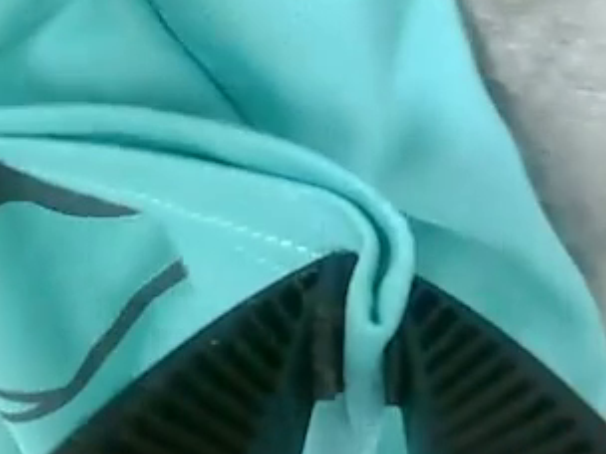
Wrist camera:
Of the spot at pixel 511,162 and the spot at pixel 425,401, the shallower in depth is the spot at pixel 425,401.
The distance from the camera to the spot at pixel 585,84 comes out to 160 millimetres.
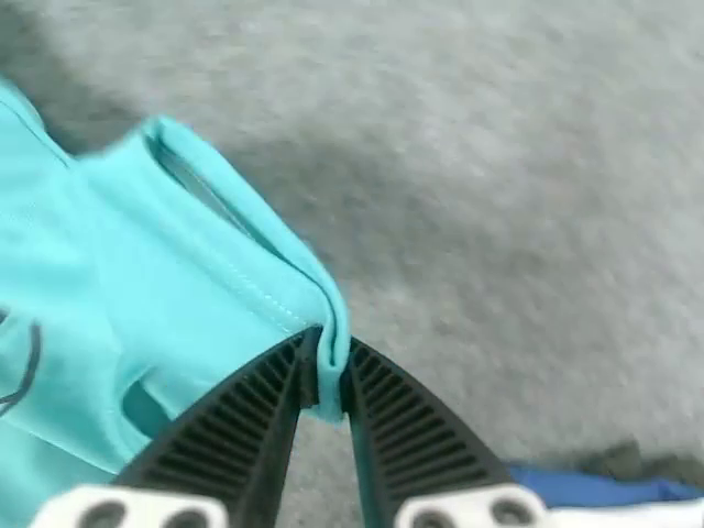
Of the spot at pixel 139,508 and the spot at pixel 422,330, the shallower in depth is the spot at pixel 139,508.
The distance from the camera to the spot at pixel 333,405 comes out to 129 millimetres.
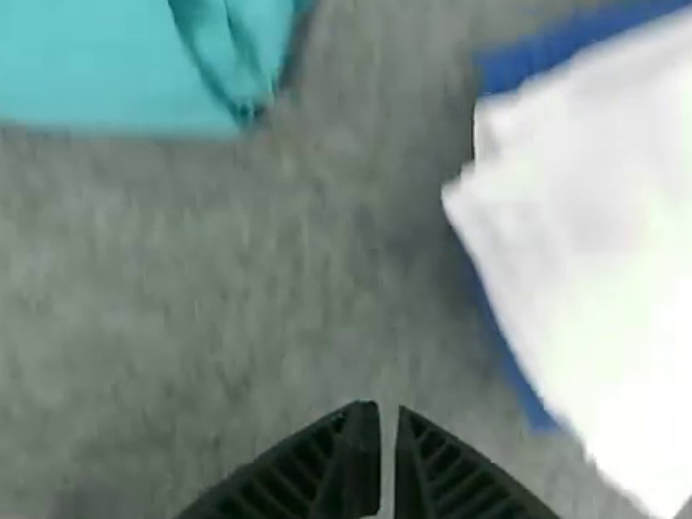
Of the spot at pixel 551,442 and the spot at pixel 640,437, the shallower in depth is the spot at pixel 640,437.
The distance from the camera to the spot at pixel 252,353 comes out to 270 millimetres.
